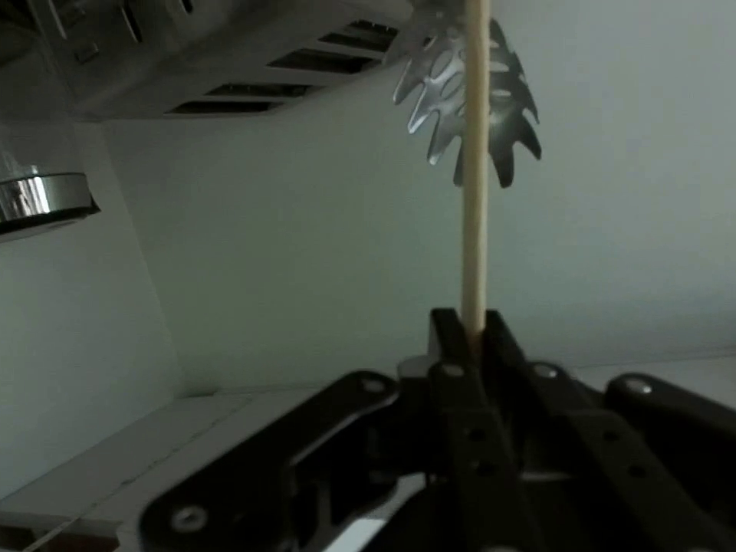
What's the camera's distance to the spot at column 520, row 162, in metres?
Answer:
0.556 m
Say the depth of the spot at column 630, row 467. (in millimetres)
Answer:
90 mm
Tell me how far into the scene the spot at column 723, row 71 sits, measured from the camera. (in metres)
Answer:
0.473 m
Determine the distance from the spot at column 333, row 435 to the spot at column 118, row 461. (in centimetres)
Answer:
63.3 cm
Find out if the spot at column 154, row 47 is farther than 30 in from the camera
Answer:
No
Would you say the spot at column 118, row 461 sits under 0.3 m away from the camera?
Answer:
No
